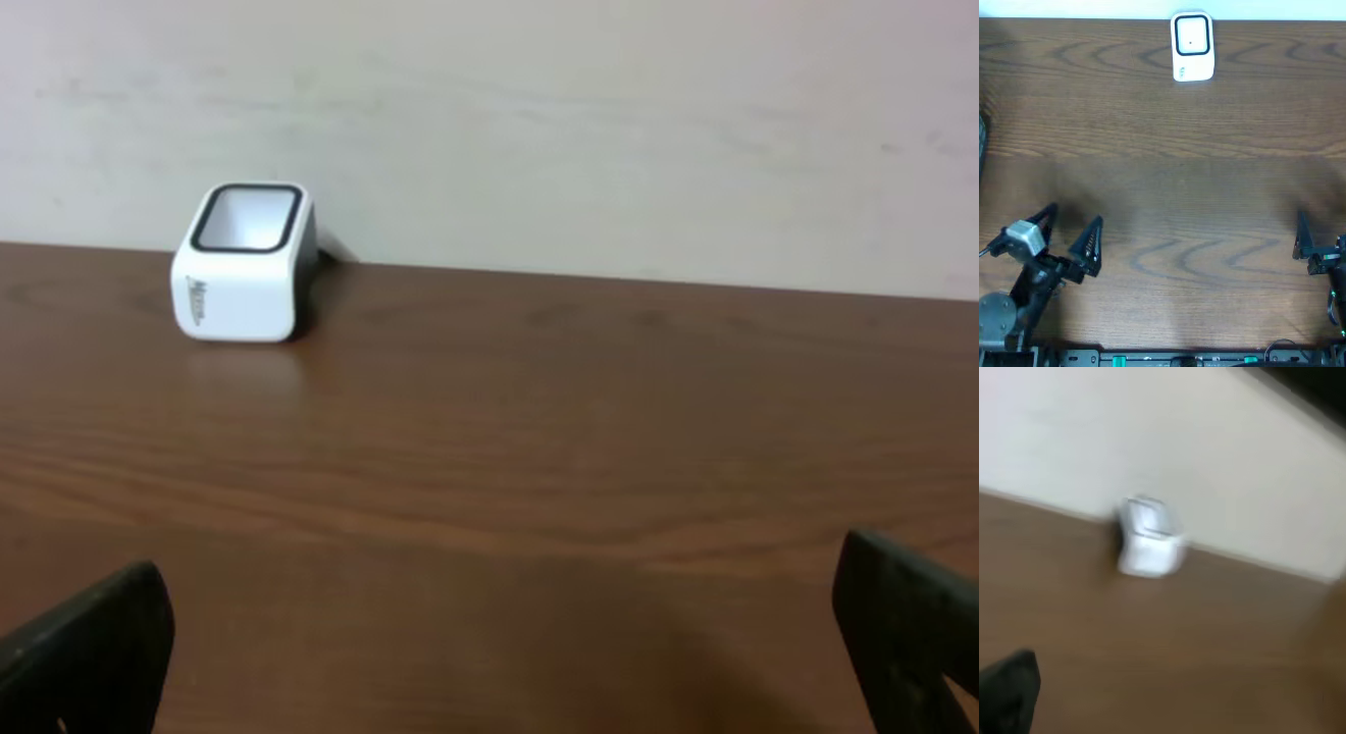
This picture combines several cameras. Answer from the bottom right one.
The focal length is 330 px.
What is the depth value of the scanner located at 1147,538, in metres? 0.502
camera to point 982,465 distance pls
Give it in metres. 0.527
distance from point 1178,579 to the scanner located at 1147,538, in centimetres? 10.3
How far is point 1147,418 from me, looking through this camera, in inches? 22.2
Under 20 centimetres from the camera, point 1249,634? No
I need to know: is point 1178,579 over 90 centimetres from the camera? No
